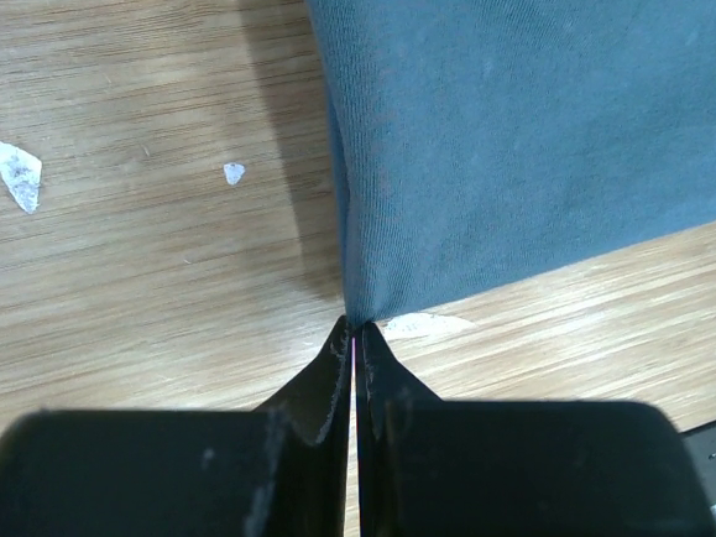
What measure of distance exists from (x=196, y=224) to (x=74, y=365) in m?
0.058

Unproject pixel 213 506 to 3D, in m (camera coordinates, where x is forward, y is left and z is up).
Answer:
(0.030, 0.009, -0.015)

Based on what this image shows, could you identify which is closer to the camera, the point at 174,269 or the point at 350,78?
the point at 350,78

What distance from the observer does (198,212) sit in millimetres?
126

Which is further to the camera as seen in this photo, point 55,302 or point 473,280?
point 473,280

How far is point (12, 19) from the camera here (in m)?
0.095

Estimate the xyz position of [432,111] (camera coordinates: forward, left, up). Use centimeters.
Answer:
(12.3, -1.9, 4.0)

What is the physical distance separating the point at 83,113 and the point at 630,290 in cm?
19.8

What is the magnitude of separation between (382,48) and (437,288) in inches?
2.86

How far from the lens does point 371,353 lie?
0.109 meters

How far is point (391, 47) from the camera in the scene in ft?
0.366

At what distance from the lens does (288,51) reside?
0.111 meters

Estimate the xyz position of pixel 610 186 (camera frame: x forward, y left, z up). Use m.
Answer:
(0.150, -0.079, 0.026)

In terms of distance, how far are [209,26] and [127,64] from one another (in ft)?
0.063

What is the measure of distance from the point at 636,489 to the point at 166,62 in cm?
11.3

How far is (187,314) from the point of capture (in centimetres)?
14.3

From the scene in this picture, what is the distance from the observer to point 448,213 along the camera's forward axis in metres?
0.139

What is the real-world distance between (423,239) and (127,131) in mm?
81

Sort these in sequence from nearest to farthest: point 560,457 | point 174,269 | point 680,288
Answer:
point 560,457
point 174,269
point 680,288

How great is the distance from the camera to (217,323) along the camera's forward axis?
14.7 centimetres

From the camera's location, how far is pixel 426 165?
0.129 meters

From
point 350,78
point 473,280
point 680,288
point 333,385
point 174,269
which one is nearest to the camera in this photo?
point 333,385

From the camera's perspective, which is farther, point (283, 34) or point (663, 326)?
point (663, 326)
